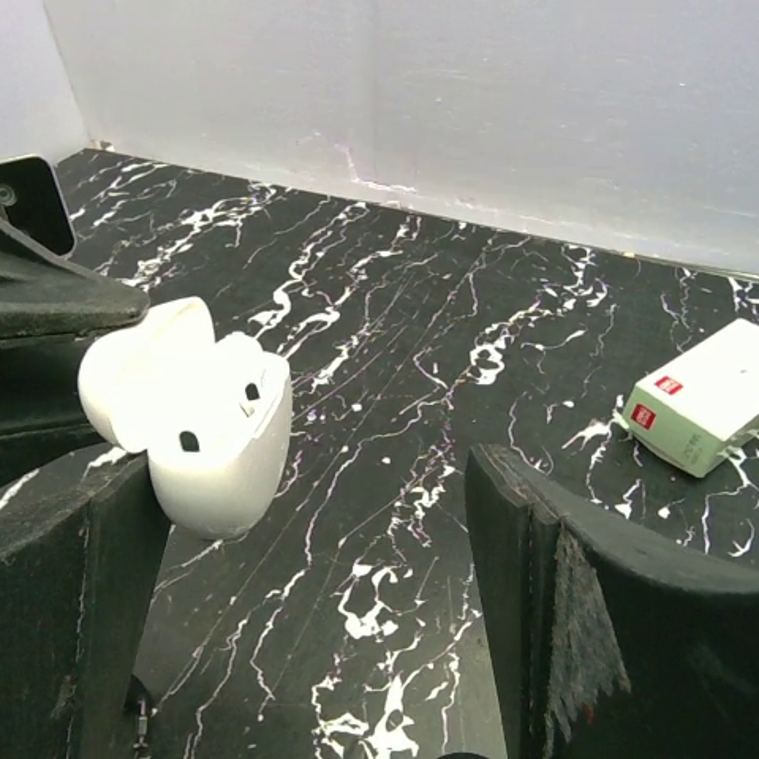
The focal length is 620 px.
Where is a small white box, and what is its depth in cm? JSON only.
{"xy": [698, 407], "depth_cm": 34.0}
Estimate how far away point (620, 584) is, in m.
0.068
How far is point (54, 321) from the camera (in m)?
0.129
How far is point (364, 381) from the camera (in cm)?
42.3
